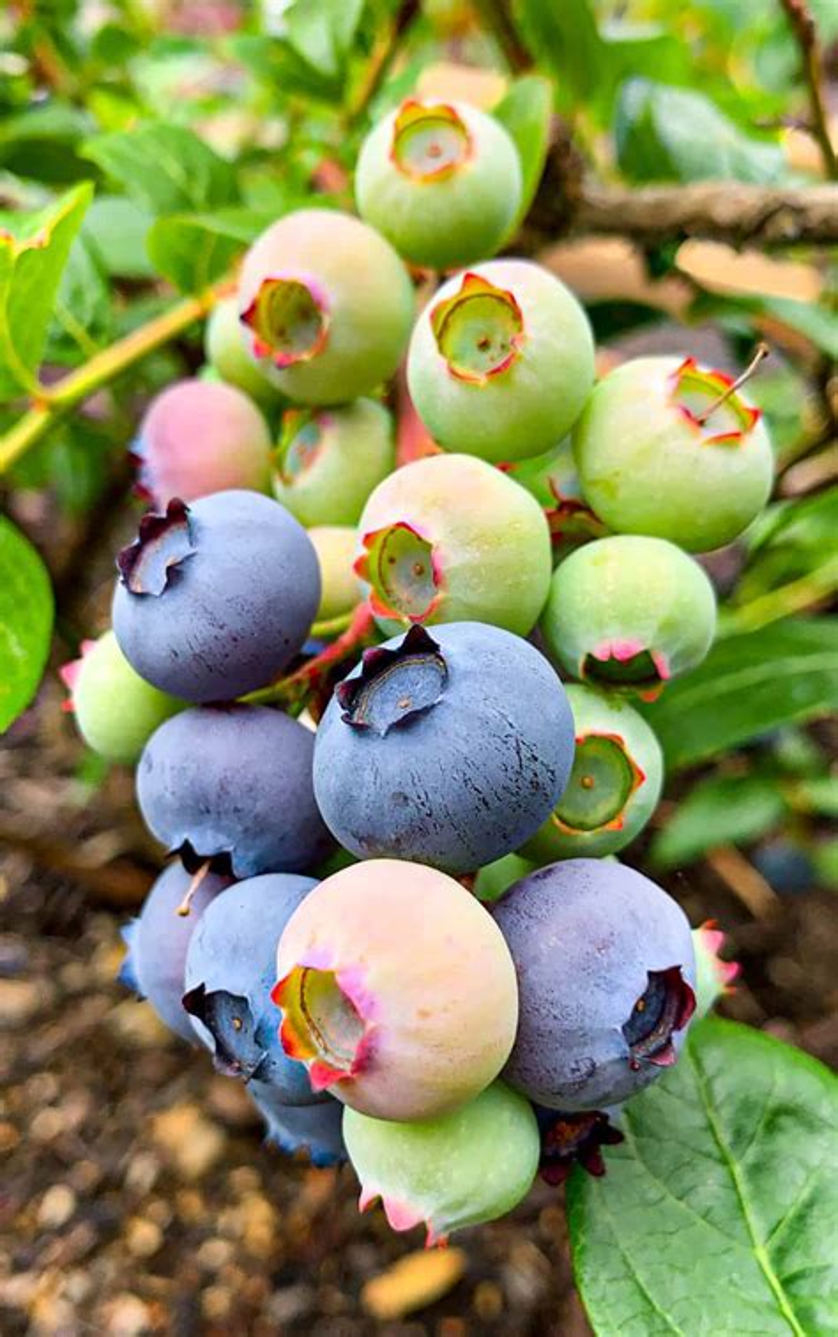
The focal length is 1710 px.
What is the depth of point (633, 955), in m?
0.105
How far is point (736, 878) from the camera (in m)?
0.257
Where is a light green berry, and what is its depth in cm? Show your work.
Position in the image: (448, 1162)
Endpoints: (358, 1176), (538, 1146)
Apparent size = √((538 - 358)² + (1176 - 1146)²) = 182 px
Actual size ≈ 1.1 cm
Distance from the camera = focal length × actual size / apparent size = 1710 × 1.1 / 182 = 10.3 cm
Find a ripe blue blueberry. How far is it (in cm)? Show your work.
Position in the image: (444, 747)
Endpoints: (326, 819), (557, 678)
Apparent size = √((557 - 326)² + (819 - 678)²) = 271 px
Actual size ≈ 1.6 cm
Distance from the camera = focal length × actual size / apparent size = 1710 × 1.6 / 271 = 10.1 cm
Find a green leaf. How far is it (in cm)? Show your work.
Position in the image: (686, 138)
Endpoints: (617, 115), (784, 170)
Apparent size = √((784 - 617)² + (170 - 115)²) = 176 px
Actual size ≈ 1.9 cm
Distance from the camera = focal length × actual size / apparent size = 1710 × 1.9 / 176 = 18.5 cm
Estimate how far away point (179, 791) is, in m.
0.113
